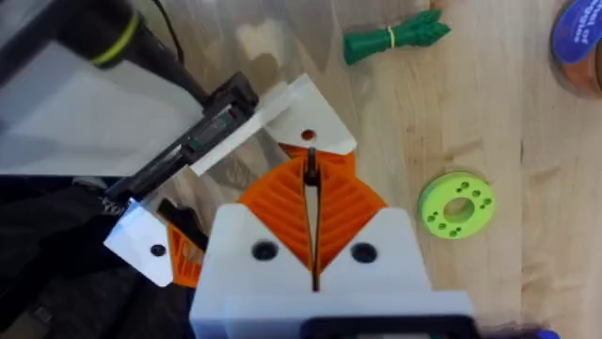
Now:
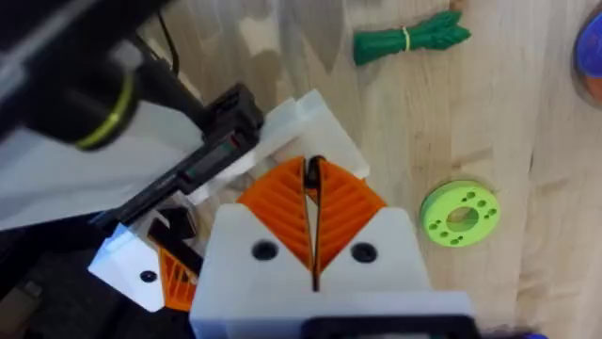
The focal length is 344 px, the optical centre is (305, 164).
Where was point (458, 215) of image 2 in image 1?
[454, 206]
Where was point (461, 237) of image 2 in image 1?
[459, 229]
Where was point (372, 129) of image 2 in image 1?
[365, 125]
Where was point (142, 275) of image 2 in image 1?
[152, 249]
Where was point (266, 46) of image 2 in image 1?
[263, 50]
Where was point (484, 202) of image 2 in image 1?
[479, 192]
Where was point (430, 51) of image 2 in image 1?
[415, 48]
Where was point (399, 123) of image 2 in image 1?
[391, 118]
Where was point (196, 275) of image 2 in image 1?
[201, 252]
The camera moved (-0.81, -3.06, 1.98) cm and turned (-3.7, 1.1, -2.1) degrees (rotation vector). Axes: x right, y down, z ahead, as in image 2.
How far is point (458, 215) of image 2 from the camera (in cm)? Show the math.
Match in image 1: (454, 206)
Lens distortion: small
With the camera's turn undone = (454, 206) rotated by (3.7, -1.1, 2.1) degrees = (444, 189)
Disparity in y = 189 - 215 = -26 px
Pixels from centre = 189 - 164 = 25 px
Depth = (focal length · move down - pixels from centre · move ahead) / disparity = (344 · (-3.06) - 25 · 1.98) / (-26) = (-1052.64 - 49.5) / (-26) = -1102.14 / (-26) = 42.4 cm
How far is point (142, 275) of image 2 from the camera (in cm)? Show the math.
Match in image 1: (152, 249)
Lens distortion: small
With the camera's turn undone = (152, 249) rotated by (3.7, -1.1, 2.1) degrees = (144, 221)
Disparity in y = 221 - 275 = -54 px
Pixels from centre = 221 - 164 = 57 px
Depth = (focal length · move down - pixels from centre · move ahead) / disparity = (344 · (-3.06) - 57 · 1.98) / (-54) = (-1052.64 - 112.86) / (-54) = -1165.5 / (-54) = 21.6 cm
